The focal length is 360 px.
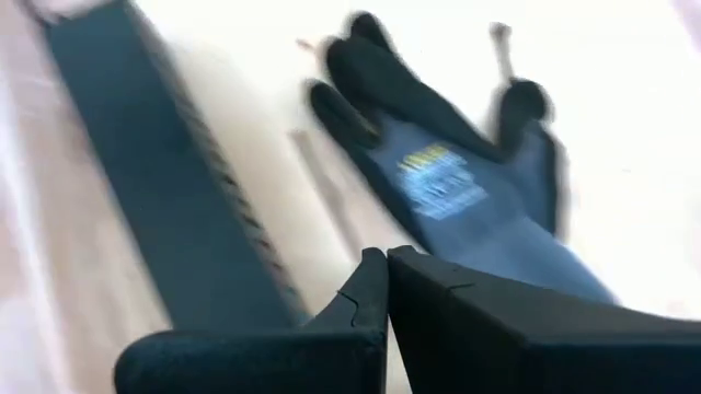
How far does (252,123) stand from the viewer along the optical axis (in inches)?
9.38

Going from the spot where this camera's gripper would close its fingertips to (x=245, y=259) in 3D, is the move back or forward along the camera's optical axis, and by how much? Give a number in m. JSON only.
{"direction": "forward", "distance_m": 0.059}

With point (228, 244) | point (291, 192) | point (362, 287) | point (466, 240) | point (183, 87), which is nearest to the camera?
point (362, 287)

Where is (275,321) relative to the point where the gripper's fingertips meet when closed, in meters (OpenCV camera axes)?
(-0.045, 0.036, 0.053)

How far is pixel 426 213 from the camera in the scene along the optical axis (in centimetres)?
21.0

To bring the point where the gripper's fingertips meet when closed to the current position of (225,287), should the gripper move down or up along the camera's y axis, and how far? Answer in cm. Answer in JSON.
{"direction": "down", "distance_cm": 2.1}

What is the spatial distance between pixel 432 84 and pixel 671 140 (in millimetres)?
160

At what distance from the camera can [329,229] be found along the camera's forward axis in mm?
219

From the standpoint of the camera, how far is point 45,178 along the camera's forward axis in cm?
23.0

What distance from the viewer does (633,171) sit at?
0.226 m

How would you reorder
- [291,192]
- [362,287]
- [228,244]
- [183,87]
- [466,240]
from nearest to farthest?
[362,287] → [228,244] → [466,240] → [291,192] → [183,87]

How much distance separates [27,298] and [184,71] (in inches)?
6.78

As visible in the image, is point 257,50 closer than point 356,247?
No

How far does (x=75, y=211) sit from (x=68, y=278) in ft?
0.137

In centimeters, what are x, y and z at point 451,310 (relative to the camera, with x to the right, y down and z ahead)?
(1.7, 1.8, 6.0)

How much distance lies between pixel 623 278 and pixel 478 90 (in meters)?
0.147

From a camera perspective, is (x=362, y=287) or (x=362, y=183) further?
(x=362, y=183)

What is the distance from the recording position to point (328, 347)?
3.6 centimetres

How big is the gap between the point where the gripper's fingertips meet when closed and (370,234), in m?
0.109

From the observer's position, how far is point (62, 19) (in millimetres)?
207

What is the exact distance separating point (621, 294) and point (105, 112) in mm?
308

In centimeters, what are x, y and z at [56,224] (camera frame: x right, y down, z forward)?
(-18.6, 1.5, 22.2)

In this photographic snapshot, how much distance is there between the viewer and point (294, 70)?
0.815 ft

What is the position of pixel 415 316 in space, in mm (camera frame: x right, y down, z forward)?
(14, 26, 78)

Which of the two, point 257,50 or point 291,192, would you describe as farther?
point 257,50

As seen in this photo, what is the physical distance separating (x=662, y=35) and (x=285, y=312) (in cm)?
31.5

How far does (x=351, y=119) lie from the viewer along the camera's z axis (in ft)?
0.740
